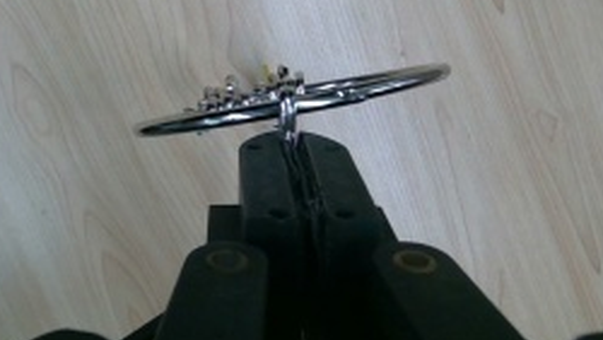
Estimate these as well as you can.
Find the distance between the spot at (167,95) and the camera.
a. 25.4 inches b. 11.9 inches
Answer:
b.
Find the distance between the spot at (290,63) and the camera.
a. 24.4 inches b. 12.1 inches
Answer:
b.
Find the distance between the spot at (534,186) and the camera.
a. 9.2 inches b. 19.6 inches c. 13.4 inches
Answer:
c.
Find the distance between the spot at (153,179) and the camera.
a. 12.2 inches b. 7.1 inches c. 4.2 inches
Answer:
a.
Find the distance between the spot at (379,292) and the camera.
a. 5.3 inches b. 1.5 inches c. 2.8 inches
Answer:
c.
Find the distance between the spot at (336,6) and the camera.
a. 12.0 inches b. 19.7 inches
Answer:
a.
